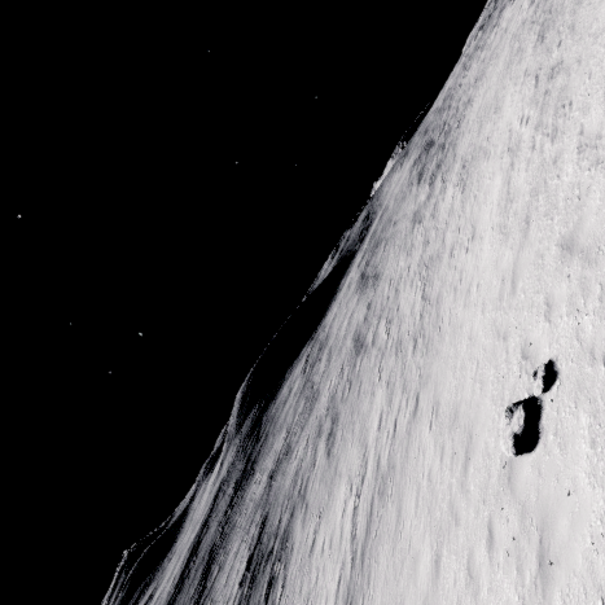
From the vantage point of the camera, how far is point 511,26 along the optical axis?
89.3ft

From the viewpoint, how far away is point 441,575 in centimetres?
992

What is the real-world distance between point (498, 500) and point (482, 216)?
10386 millimetres

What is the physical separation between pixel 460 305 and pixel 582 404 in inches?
346

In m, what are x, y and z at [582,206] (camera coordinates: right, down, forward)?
(5.09, -1.76, 7.22)

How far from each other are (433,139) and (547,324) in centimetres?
4679

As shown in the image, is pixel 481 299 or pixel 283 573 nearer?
pixel 481 299

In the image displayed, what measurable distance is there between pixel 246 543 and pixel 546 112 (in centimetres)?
4834

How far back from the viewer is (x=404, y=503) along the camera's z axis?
1445 cm

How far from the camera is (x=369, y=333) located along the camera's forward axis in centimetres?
3316

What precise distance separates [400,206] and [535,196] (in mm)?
38993

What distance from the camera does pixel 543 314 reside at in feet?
25.3

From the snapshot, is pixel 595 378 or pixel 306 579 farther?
pixel 306 579

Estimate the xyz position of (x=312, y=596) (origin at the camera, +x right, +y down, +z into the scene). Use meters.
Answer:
(0.68, 15.81, 23.94)

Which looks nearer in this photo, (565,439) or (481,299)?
(565,439)

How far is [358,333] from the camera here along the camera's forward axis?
38217 millimetres

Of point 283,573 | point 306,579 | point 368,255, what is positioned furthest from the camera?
point 368,255

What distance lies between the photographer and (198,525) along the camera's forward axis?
8301 centimetres

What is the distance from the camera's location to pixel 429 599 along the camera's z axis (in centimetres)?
1030

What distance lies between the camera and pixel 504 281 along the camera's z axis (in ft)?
34.3

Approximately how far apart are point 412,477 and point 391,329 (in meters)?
12.8

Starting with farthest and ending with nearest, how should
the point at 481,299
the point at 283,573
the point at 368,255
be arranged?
the point at 368,255 > the point at 283,573 > the point at 481,299

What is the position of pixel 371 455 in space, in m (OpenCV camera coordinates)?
(3.55, 7.56, 21.46)
